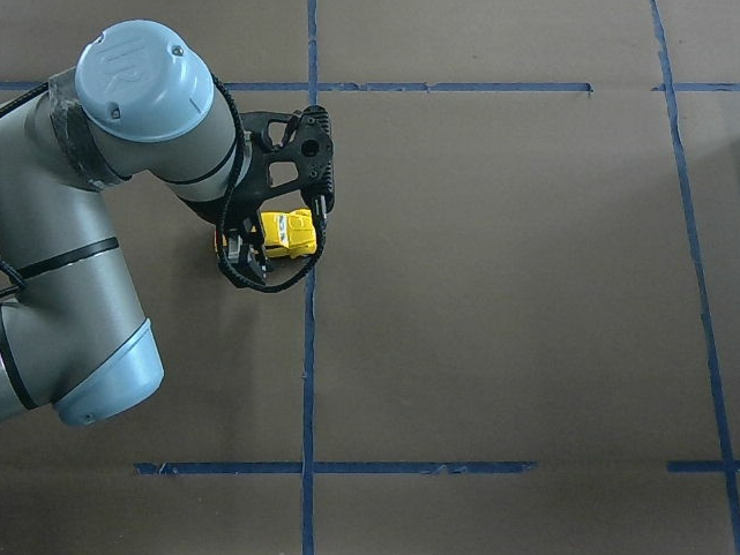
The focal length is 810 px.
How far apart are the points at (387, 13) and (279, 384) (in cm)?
43.4
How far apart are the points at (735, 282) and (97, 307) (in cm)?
63.9
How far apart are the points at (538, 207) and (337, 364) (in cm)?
26.9
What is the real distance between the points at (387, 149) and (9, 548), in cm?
52.7
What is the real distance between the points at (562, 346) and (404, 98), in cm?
31.0
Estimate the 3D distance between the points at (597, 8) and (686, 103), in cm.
14.9
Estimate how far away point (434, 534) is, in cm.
73.8
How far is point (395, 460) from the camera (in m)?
0.760
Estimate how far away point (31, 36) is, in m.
0.919
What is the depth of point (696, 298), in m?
0.819
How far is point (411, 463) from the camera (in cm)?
76.1
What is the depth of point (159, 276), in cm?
82.2
